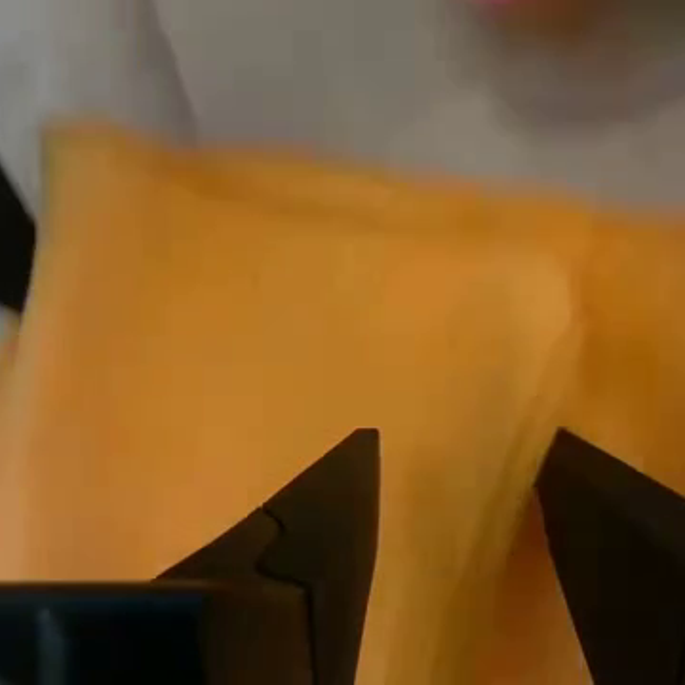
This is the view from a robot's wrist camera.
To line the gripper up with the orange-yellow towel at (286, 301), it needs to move 1.6 in left.
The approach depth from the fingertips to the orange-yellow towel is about 1.6 in.
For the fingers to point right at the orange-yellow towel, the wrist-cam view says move up.
